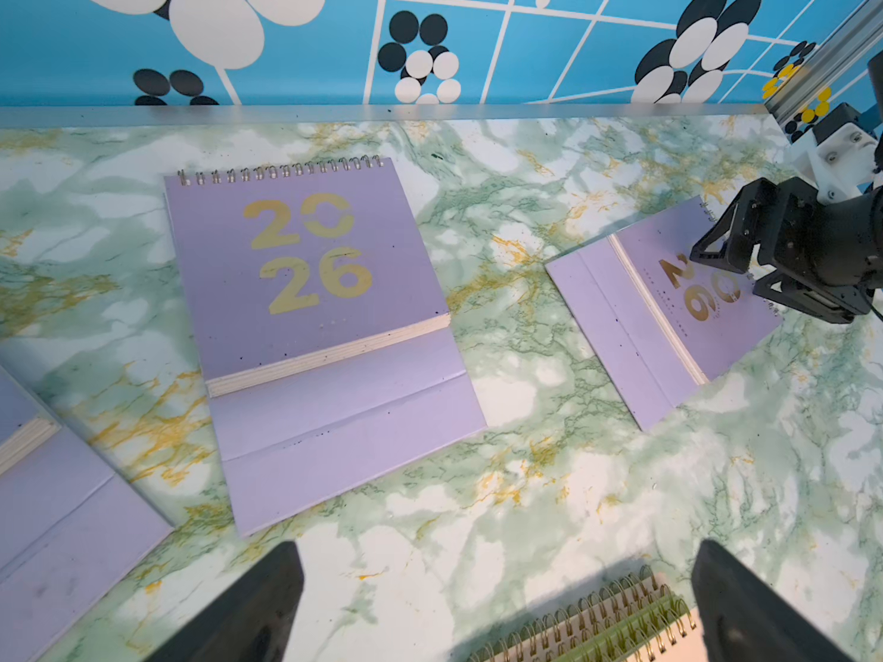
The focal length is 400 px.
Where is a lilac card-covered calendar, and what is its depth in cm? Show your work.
Location: (671, 319)
Endpoints: (623, 229), (713, 378)
Size in the image = sqrt((713 - 623)**2 + (378 - 229)**2) = 174 px
True size ~ 15.3 cm
Depth = focal length * true size / size in the image = 400 * 15.3 / 174 = 35.2 cm
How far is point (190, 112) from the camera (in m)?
0.302
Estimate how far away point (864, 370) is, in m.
0.439
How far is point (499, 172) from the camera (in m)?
0.367
